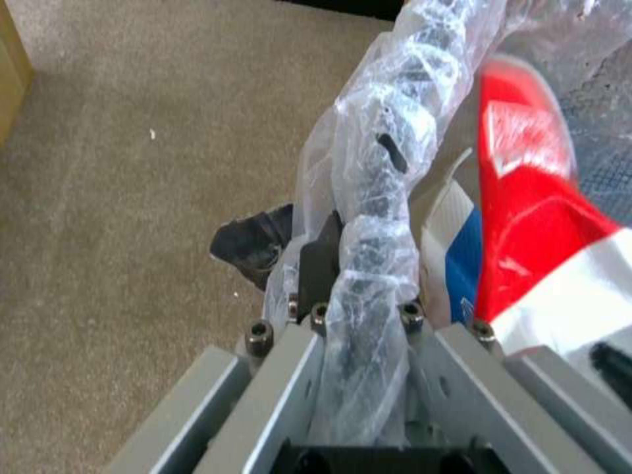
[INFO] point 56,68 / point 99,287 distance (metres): 0.330
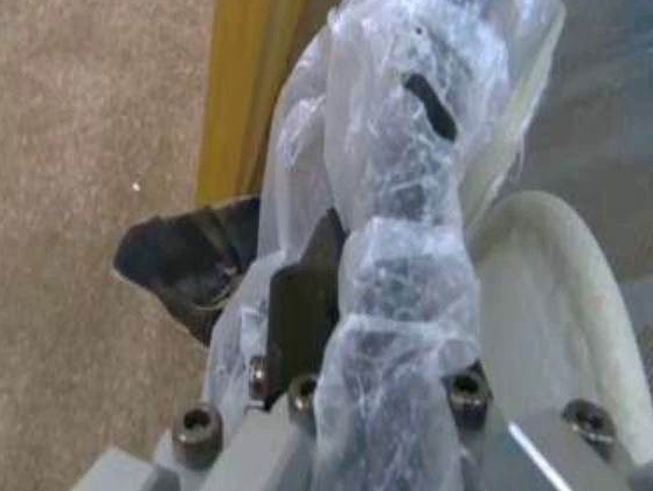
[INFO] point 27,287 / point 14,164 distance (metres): 0.084
